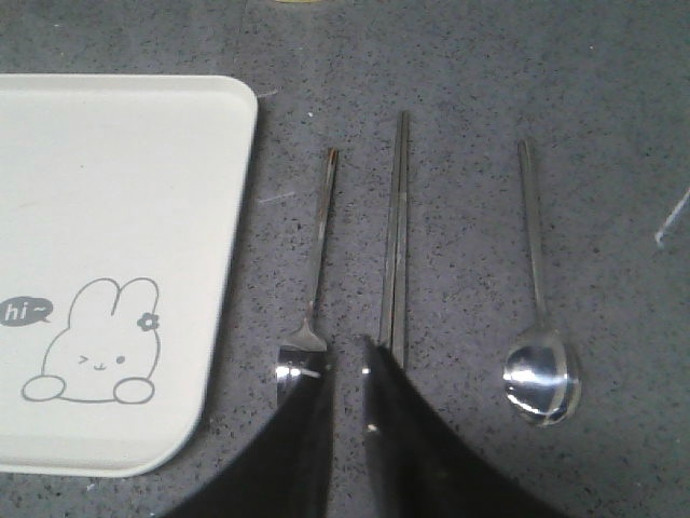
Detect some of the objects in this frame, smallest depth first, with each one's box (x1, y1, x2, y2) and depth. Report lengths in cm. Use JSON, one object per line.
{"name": "silver metal spoon", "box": [503, 140, 581, 426], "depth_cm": 26.8}
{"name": "silver metal spoon", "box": [276, 148, 339, 404], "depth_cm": 27.9}
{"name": "white plastic tray", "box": [0, 76, 257, 476], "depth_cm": 33.9}

